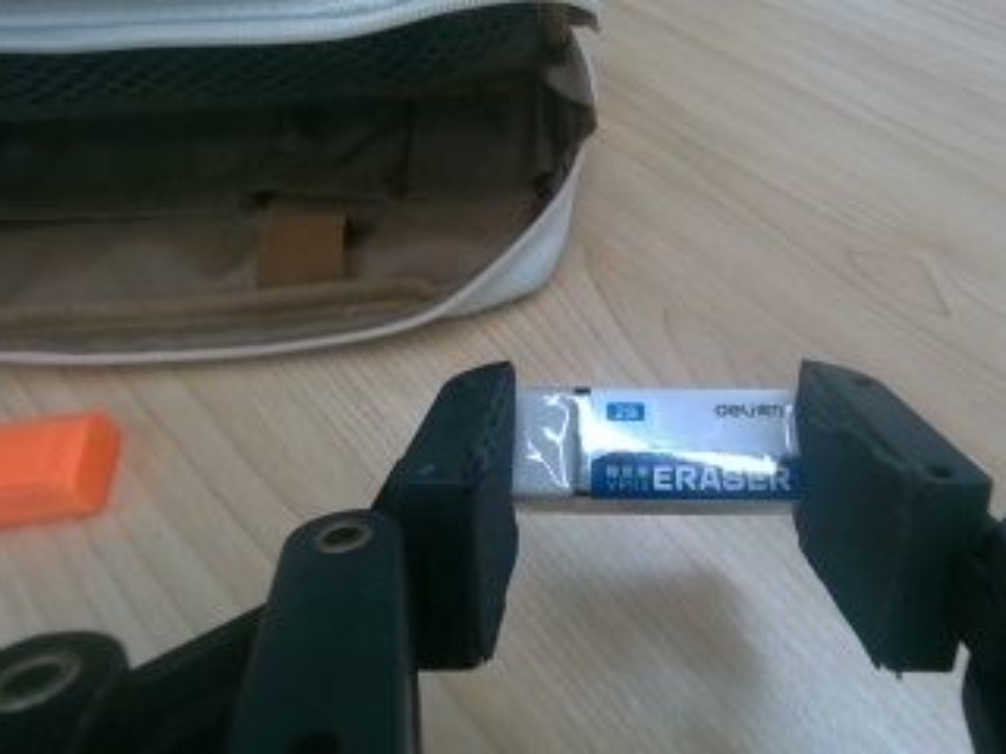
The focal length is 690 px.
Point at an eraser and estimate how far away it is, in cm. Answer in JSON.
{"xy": [20, 472], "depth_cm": 15.2}
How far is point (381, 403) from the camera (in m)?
0.170
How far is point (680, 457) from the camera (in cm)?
8.6
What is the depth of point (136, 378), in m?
0.177
